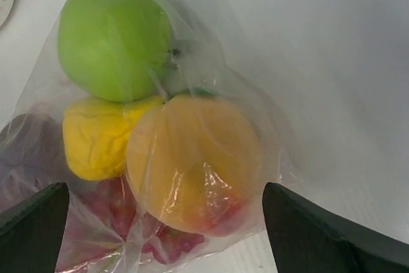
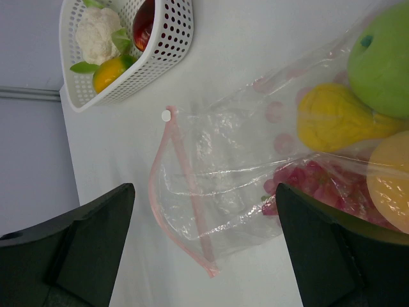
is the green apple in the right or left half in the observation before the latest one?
Left
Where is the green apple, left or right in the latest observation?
Right
